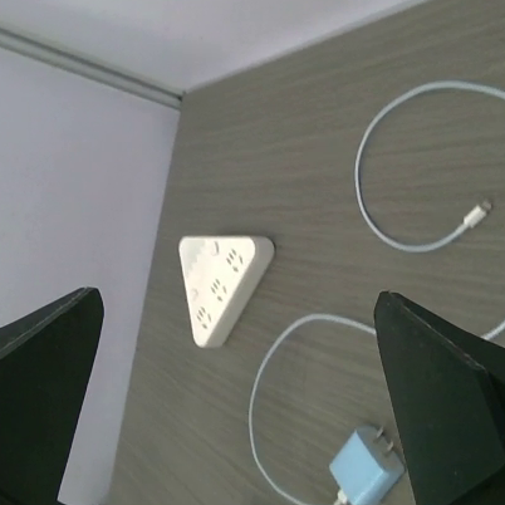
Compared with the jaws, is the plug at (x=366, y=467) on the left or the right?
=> It's right for the plug at (x=366, y=467).
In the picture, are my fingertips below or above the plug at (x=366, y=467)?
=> The fingertips appear above the plug at (x=366, y=467) in the picture.
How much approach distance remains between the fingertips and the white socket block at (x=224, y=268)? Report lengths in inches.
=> That'd be 9.8 inches.
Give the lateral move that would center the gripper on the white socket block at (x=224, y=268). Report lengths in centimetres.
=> 2.1 centimetres to the left, approximately.
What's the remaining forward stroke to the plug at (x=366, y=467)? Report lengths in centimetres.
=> That'd be 2.2 centimetres.
